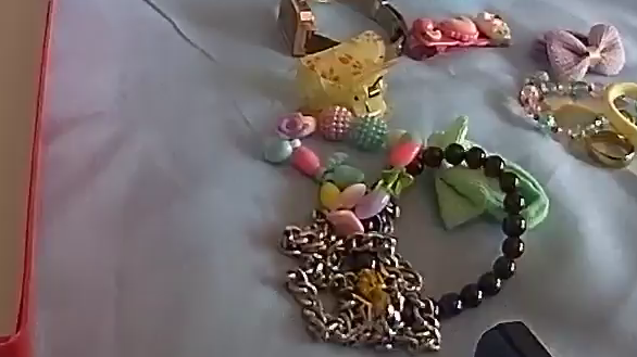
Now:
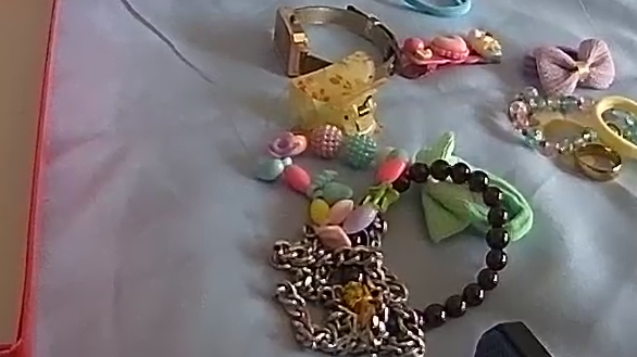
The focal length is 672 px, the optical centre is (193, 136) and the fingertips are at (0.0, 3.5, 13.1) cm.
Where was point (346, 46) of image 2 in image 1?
[354, 25]
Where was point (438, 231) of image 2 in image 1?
[452, 217]
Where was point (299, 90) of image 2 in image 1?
[307, 70]
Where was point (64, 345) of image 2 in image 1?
[65, 337]
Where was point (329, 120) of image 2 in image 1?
[338, 101]
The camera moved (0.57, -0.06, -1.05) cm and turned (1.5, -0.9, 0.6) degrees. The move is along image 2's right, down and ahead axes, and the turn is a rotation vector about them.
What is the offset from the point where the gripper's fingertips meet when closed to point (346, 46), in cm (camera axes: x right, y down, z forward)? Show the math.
In image 1: (354, 25)
Lens distortion: too large to triangulate
Estimated depth ≈ 32.9 cm
Right of the camera ≈ 7.6 cm
Down from the camera ≈ -4.6 cm
From the fingertips = (right, down, depth) − fingertips = (7.6, -4.6, 32.9) − (0.0, 3.5, 13.1) = (7.6, -8.1, 19.8) cm
If I closed now, would that point be between the fingertips? no
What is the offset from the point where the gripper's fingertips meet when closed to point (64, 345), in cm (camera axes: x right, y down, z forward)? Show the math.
In image 1: (65, 337)
Lens distortion: too large to triangulate
Estimated depth ≈ 20.0 cm
Right of the camera ≈ -4.0 cm
Down from the camera ≈ 6.5 cm
From the fingertips = (right, down, depth) − fingertips = (-4.0, 6.5, 20.0) − (0.0, 3.5, 13.1) = (-4.0, 3.0, 6.9) cm
If I closed now, would that point be between the fingertips? no
